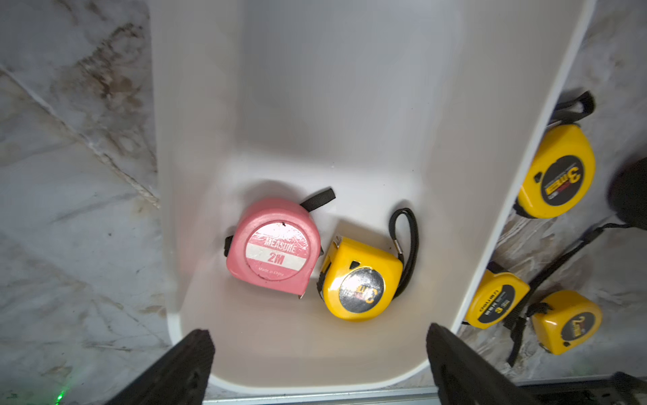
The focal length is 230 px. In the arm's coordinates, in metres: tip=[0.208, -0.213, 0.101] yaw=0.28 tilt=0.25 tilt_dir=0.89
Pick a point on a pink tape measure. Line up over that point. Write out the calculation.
Pink tape measure: pixel (273, 249)
Going straight down, the gripper lands at: (300, 258)
Error right in the picture: about -0.017 m
Error up in the picture: about 0.008 m
Picture right, in the arm's axes = (cos(yaw), sin(yaw)) = (cos(0.28), sin(0.28)) = (0.961, 0.276)
Picture up, in the arm's axes = (-sin(yaw), cos(yaw)) = (-0.276, 0.961)
Move = error right * picture right + error up * picture up = -0.017 * (0.961, 0.276) + 0.008 * (-0.276, 0.961) = (-0.019, 0.003) m
Goal = tip + move = (0.208, -0.213) + (-0.019, 0.003) = (0.189, -0.210) m
Length of the move = sqrt((-0.019)^2 + 0.003^2) = 0.019 m
Lined up already (within 0.02 m)? 0.019 < 0.02, so yes
